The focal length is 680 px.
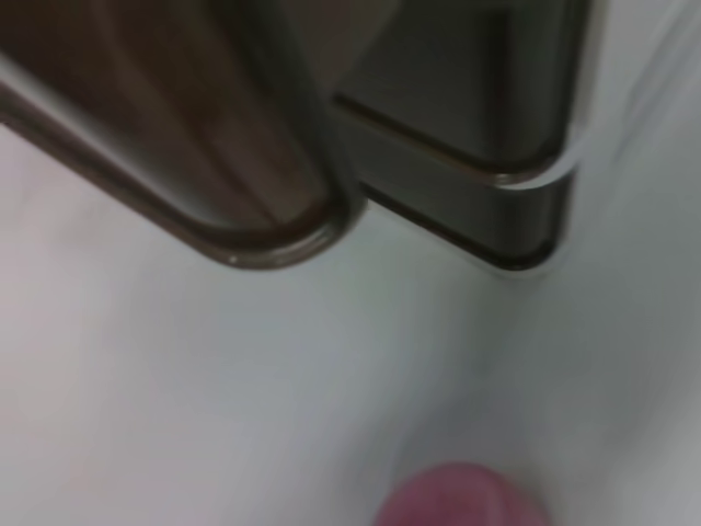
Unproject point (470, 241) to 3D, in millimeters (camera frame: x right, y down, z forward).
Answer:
(57, -6, 282)

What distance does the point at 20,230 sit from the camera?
0.337 meters

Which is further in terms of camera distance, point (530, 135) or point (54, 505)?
point (54, 505)

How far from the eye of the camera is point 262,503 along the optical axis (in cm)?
29.1

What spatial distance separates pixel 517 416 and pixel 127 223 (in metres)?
0.199

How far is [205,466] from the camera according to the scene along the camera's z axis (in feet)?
0.983

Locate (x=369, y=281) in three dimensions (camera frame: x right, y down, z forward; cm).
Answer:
(1.7, 1.1, 30.5)

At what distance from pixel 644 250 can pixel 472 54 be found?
0.179 m

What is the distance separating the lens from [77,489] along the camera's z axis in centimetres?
30.8

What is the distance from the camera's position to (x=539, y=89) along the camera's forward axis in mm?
155

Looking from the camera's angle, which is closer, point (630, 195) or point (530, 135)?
point (530, 135)

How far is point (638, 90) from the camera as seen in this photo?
284 millimetres

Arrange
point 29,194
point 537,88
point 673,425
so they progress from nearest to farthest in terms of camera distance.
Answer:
point 537,88, point 673,425, point 29,194

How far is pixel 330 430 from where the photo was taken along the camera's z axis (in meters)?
0.292

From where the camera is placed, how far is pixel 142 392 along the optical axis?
31.2 cm

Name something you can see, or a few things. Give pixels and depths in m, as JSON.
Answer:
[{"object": "peach", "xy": [455, 499], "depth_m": 0.250}]

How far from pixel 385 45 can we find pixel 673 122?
0.191m

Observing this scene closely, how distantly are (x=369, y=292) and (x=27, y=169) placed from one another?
0.183m
